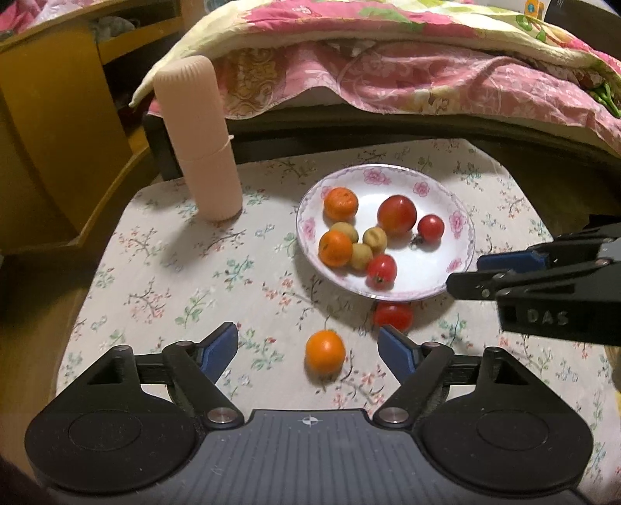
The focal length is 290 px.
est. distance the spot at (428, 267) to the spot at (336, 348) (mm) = 129
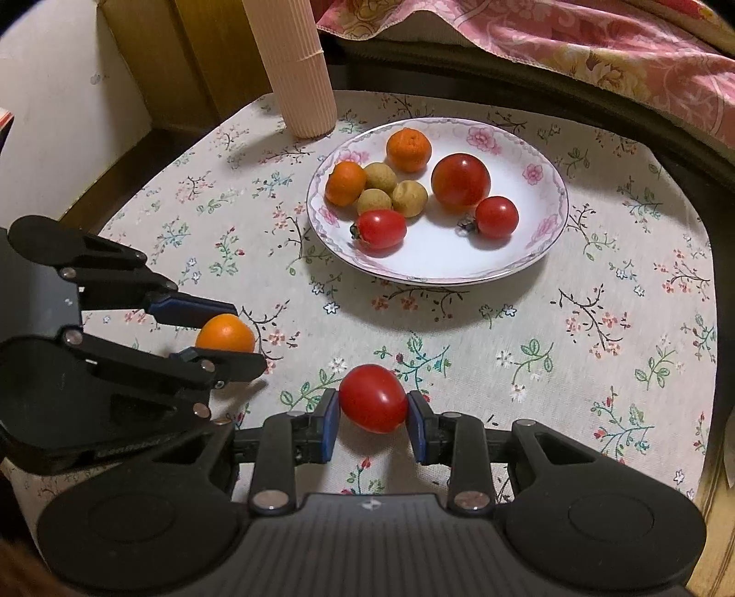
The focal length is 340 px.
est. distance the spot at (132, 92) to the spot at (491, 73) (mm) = 1063
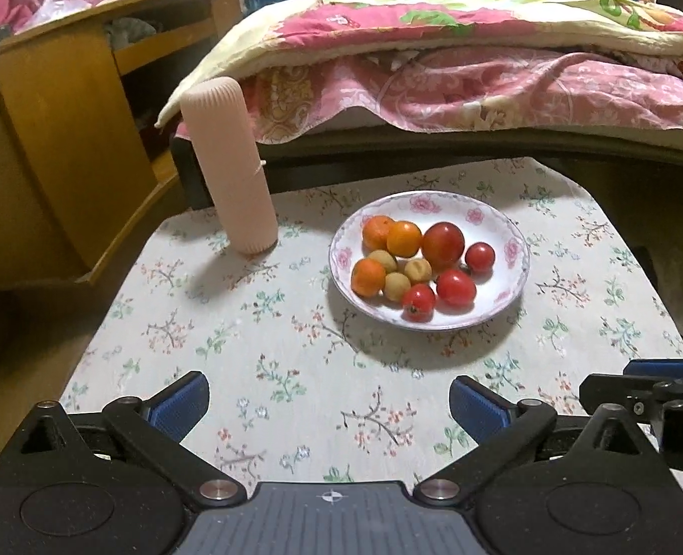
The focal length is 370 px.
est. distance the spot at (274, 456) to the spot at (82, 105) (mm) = 763
